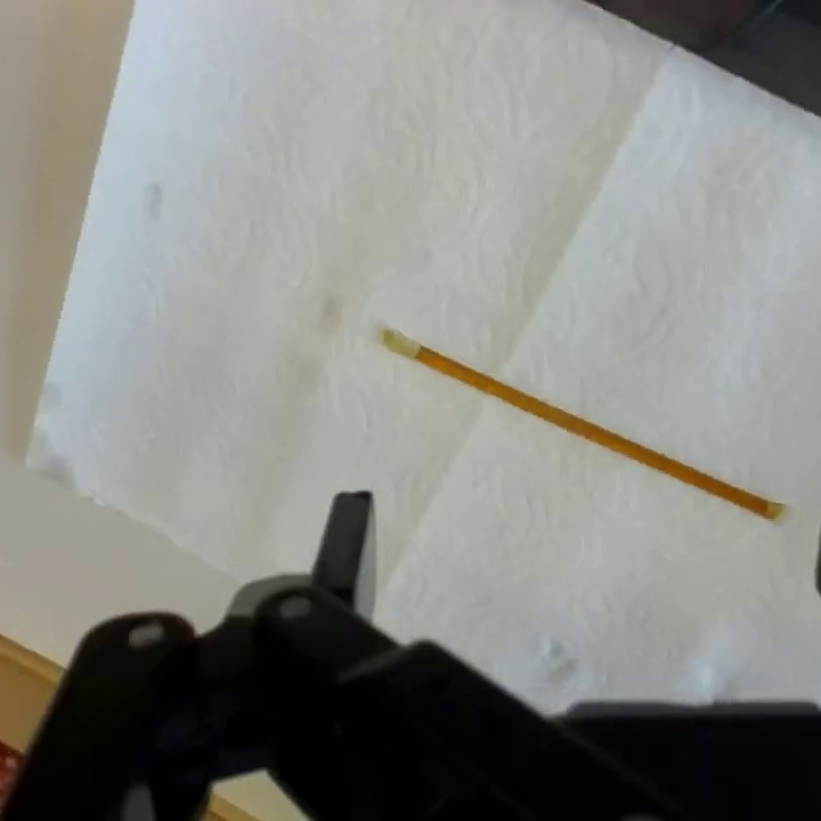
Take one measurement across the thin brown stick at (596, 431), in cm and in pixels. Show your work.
Physical span ≈ 16.5 cm
Edge pixels: (382, 336), (782, 515)
Span in pixels = √((782 − 382)² + (515 − 336)²) = 438 px
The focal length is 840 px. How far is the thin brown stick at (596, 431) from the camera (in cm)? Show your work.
Distance from the camera = focal length × physical span / span in pixels = 840 × 16.5 / 438 = 31.6 cm
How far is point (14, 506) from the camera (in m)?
0.417
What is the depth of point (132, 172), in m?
0.337
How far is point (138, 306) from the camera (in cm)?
35.6
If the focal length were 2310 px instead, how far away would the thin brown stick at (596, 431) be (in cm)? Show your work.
Distance from the camera = focal length × physical span / span in pixels = 2310 × 16.5 / 438 = 87.0 cm
